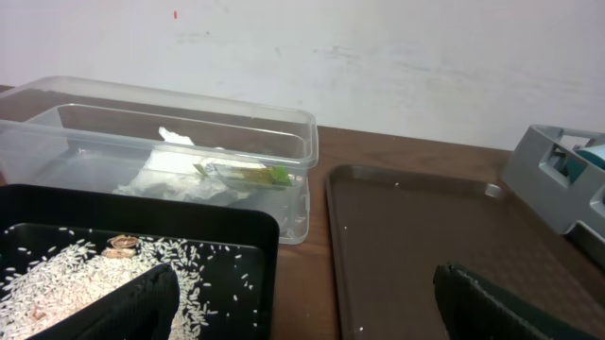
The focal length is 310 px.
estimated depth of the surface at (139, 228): 0.305m
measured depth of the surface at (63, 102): 0.395m
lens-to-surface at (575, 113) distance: 0.644m
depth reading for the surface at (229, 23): 0.504m
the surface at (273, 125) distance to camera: 0.394m
